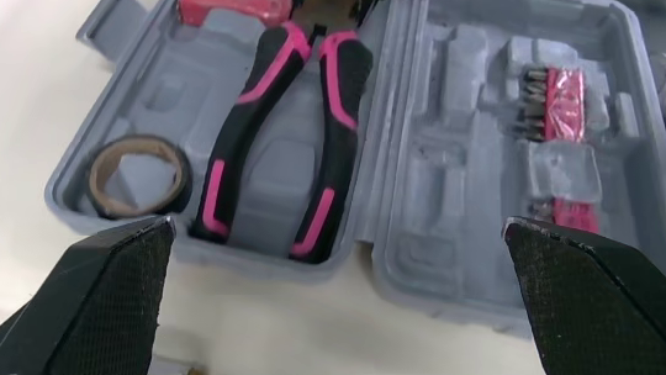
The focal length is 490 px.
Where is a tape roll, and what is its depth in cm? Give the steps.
Position in the image: (106, 159)
Opposite edges: (86, 181), (190, 170)
Apparent size = sqrt((190 - 86)**2 + (181 - 170)**2) = 105 px
True size ~ 4.2 cm
Distance from the camera = focal length * true size / apparent size = 490 * 4.2 / 105 = 19.6 cm
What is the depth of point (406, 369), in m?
0.169
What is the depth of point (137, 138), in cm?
20.7
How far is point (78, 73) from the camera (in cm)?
23.8
